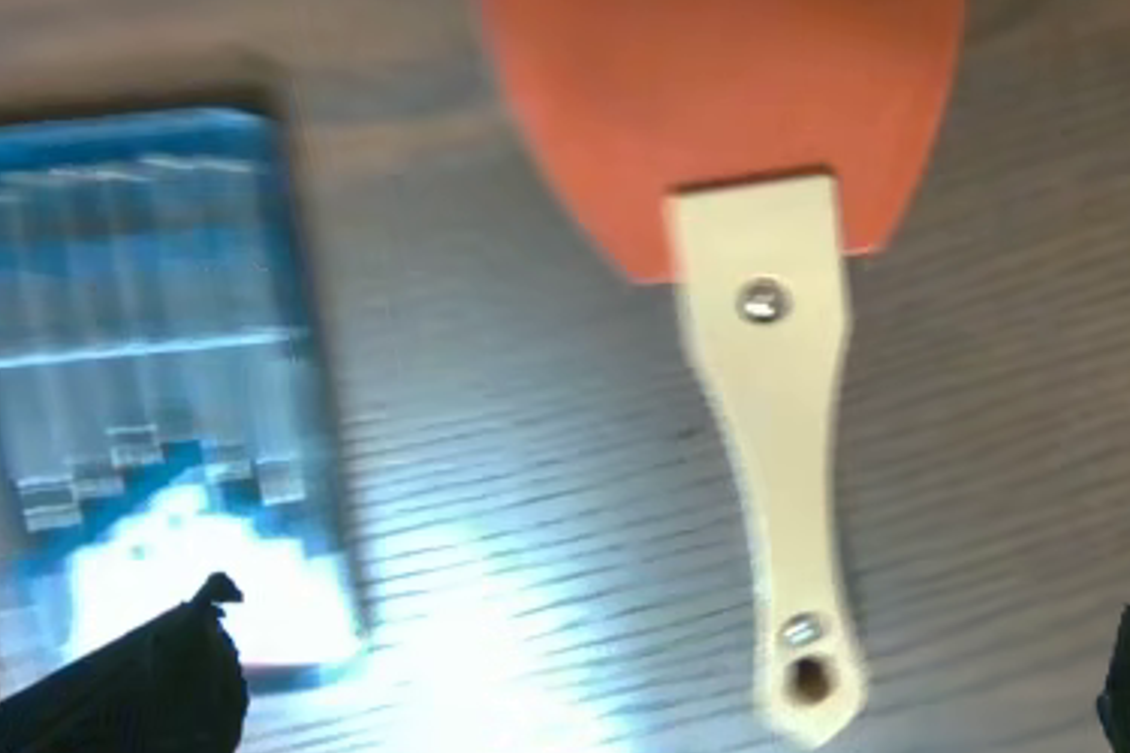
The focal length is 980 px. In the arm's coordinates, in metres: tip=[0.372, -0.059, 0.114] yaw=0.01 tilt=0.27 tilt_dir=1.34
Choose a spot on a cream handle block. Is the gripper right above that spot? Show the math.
Cream handle block: at (751, 230)
Going straight down, the gripper lands at: (632, 390)
Offset right in the image: about 0.024 m
Offset up in the image: about 0.038 m
Image right, in the arm's axes = (cos(yaw), sin(yaw)) = (cos(0.01), sin(0.01)) = (1.000, 0.010)
Image up, in the arm's axes = (-sin(yaw), cos(yaw)) = (-0.010, 1.000)
Move = offset right * image right + offset up * image up = 0.024 * (1.000, 0.010) + 0.038 * (-0.010, 1.000) = (0.024, 0.038) m
New position = tip + move = (0.372, -0.059) + (0.024, 0.038) = (0.396, -0.021) m
Length of the move = sqrt(0.024^2 + 0.038^2) = 0.045 m
Lined up (within 0.02 m)? 0.045 >= 0.02, so no
